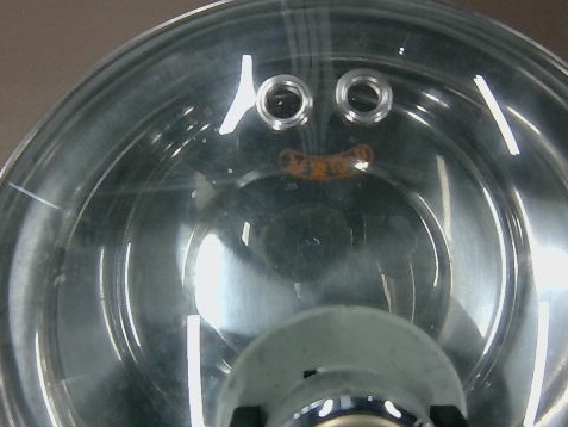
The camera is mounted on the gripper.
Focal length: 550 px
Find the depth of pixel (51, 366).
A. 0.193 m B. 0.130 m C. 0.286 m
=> A.
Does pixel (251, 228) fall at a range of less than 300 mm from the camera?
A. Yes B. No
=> A.
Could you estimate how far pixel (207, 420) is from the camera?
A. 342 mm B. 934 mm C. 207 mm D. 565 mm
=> C.
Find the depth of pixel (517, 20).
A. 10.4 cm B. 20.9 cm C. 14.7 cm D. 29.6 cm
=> D.
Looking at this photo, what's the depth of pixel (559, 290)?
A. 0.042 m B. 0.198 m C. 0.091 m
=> B.
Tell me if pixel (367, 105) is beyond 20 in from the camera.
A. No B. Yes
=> A.
